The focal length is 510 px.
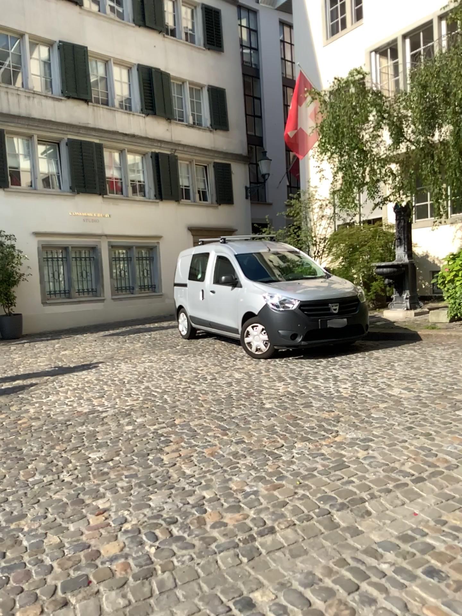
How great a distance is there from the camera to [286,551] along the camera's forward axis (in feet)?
7.95

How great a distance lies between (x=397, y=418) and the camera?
400 centimetres

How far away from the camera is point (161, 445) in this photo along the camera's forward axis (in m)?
3.93

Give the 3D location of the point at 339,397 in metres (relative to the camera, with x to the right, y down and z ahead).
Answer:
(0.99, 0.84, 4.72)

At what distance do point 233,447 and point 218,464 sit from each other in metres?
0.30

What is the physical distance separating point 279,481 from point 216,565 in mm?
854

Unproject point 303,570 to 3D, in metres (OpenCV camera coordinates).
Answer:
(0.32, 1.17, 2.27)

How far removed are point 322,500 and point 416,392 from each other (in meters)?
2.14

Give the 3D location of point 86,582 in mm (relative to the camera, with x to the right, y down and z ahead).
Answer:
(-653, 1240, 2299)

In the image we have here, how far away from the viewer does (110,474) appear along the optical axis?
345 cm

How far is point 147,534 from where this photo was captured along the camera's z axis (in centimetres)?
266

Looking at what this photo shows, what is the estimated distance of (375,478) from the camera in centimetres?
305

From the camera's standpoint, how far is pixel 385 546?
2387 millimetres

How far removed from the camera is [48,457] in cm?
384

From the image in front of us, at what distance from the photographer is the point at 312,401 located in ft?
15.3

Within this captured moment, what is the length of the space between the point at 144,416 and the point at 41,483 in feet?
4.68
